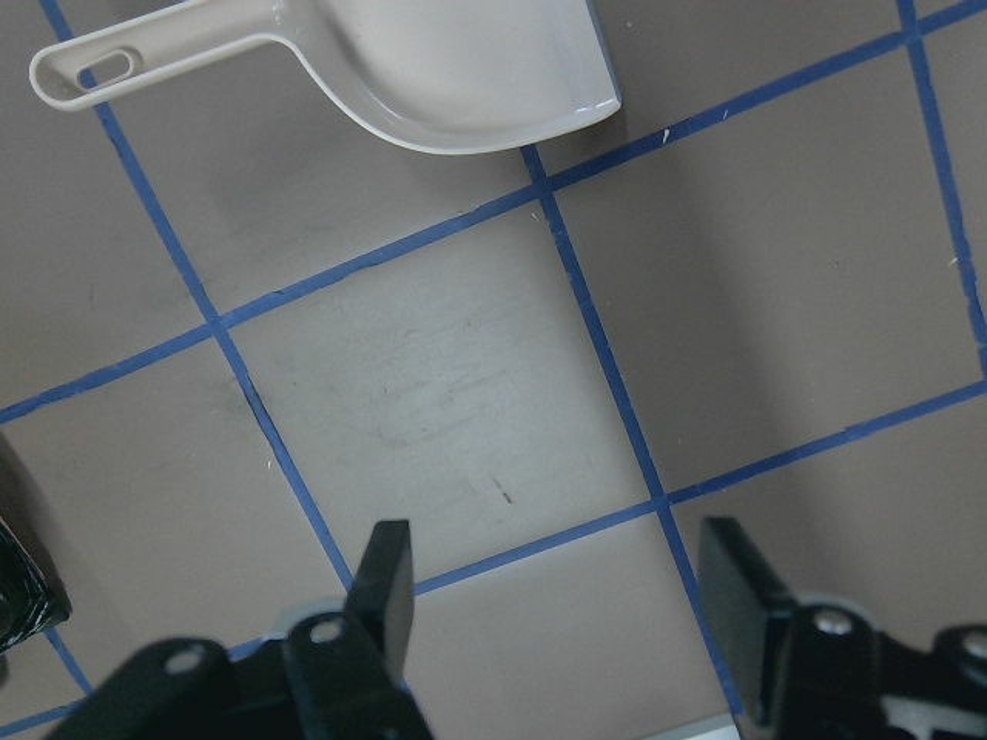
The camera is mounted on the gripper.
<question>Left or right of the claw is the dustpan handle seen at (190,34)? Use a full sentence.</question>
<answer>With respect to the fingers, the dustpan handle seen at (190,34) is located on the left.</answer>
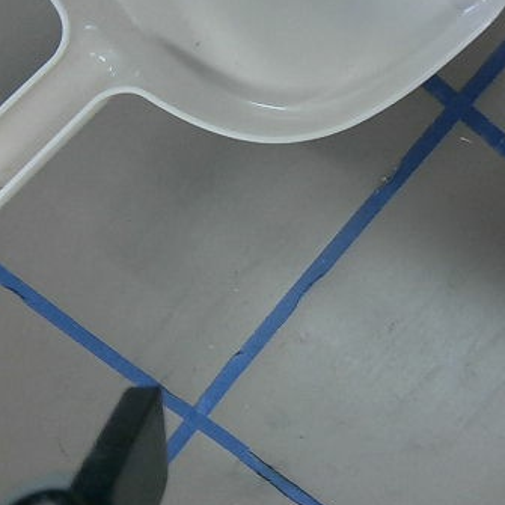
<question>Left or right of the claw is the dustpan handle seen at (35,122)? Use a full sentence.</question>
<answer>With respect to the fingers, the dustpan handle seen at (35,122) is located on the left.</answer>
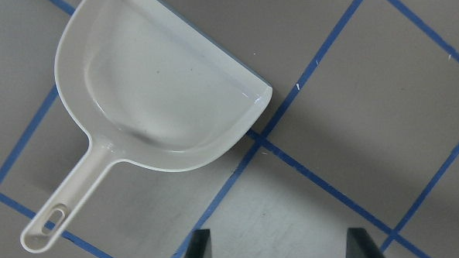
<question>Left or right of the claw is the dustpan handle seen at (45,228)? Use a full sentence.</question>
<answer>With respect to the fingers, the dustpan handle seen at (45,228) is located on the left.</answer>
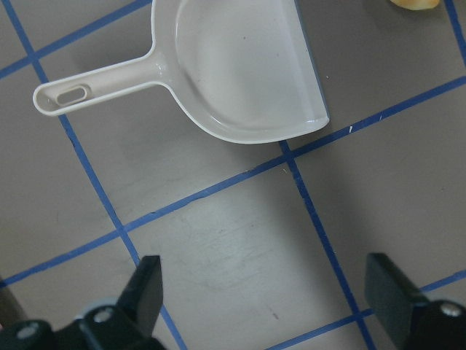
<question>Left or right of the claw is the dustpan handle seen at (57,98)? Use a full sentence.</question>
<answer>With respect to the fingers, the dustpan handle seen at (57,98) is located on the left.</answer>
